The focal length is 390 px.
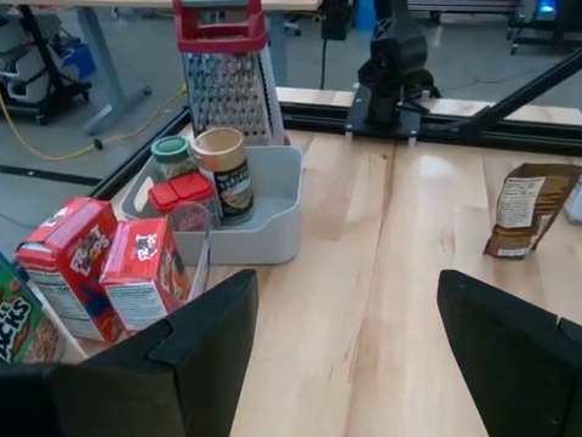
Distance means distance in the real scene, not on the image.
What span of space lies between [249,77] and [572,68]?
0.451 m

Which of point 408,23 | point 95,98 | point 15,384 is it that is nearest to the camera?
point 15,384

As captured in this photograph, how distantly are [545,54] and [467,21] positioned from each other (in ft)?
3.700

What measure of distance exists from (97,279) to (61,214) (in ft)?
0.217

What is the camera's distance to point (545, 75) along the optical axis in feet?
1.783

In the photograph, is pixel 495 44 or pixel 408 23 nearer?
pixel 408 23

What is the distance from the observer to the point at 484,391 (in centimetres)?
8.1

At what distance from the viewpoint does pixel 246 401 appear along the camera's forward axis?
0.342m

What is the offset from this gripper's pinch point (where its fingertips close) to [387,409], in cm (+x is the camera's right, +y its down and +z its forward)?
(6.5, 14.2, 21.7)

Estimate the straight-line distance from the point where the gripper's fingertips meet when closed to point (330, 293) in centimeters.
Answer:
32.3

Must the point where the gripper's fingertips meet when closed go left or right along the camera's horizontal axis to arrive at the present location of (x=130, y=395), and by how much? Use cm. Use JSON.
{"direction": "left", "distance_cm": 3.7}

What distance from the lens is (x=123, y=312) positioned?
315mm

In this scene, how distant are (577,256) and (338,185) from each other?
31.5 centimetres

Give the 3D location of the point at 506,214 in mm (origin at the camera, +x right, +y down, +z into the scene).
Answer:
(232, -5, 407)

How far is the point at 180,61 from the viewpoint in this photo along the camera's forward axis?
3.675m

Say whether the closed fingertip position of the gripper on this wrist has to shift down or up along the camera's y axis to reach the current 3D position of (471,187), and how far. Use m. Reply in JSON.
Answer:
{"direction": "up", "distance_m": 0.065}

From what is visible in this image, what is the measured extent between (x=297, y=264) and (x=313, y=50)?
354.7cm

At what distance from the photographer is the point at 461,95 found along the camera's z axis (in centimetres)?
288.6

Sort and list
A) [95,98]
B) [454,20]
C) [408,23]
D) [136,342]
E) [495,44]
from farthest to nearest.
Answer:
[454,20] → [495,44] → [95,98] → [408,23] → [136,342]

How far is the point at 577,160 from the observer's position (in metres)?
0.589

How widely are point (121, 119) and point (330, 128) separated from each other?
259.6cm

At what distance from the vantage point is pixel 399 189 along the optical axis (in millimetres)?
557

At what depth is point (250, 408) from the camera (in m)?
0.337

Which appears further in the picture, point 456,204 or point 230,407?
point 456,204

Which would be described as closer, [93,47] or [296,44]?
[93,47]

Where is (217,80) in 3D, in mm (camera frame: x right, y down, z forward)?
(-100, -190, 550)

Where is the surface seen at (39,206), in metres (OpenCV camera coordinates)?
(-1.331, -0.061, 2.156)
